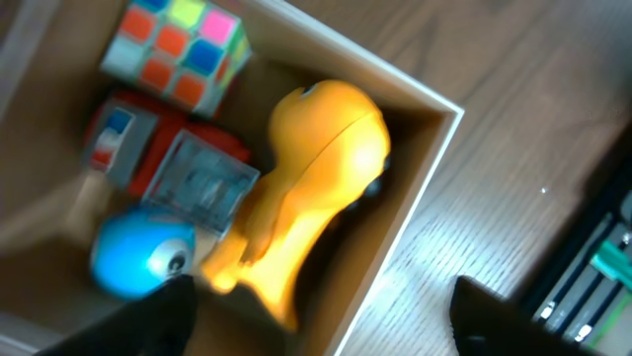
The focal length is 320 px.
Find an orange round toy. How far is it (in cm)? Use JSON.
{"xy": [330, 139], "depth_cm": 15.4}
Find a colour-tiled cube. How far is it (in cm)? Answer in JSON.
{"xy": [179, 52], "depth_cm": 17.3}
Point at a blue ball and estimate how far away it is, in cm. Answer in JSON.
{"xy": [143, 247], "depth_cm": 18.3}
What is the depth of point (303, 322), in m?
0.210
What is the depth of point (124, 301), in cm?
20.0
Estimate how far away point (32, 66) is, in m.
0.139
